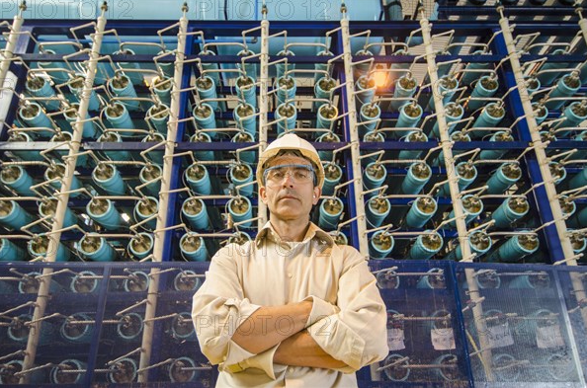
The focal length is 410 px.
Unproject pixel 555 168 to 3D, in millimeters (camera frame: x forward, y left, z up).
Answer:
(3145, -2021, 198)

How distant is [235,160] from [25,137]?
1.69 metres

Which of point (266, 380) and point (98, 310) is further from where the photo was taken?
point (98, 310)

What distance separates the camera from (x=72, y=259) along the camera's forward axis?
322 cm

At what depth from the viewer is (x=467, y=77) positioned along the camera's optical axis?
3845 millimetres

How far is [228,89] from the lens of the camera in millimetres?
3926

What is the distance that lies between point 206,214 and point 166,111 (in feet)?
2.74

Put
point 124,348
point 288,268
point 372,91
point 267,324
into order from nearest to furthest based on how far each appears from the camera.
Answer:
point 267,324
point 288,268
point 124,348
point 372,91

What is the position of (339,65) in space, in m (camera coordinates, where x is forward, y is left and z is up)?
(3.52, -0.40, 1.11)

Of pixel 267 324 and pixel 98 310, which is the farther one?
pixel 98 310

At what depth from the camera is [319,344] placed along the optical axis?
42.1 inches

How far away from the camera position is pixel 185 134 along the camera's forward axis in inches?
141

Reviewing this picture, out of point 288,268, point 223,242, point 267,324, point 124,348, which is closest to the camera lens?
point 267,324

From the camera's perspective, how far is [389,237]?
2944mm

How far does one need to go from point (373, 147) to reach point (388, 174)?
0.44 m

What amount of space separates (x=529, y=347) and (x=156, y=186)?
2673mm

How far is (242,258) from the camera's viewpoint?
4.37 ft

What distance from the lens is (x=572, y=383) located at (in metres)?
1.84

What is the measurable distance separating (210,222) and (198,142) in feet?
2.91

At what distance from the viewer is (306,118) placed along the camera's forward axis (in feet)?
12.7

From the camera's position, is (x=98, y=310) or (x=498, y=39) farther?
(x=498, y=39)

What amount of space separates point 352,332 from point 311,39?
332 cm

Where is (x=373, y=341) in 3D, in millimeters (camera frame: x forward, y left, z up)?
(1071, -209, -386)
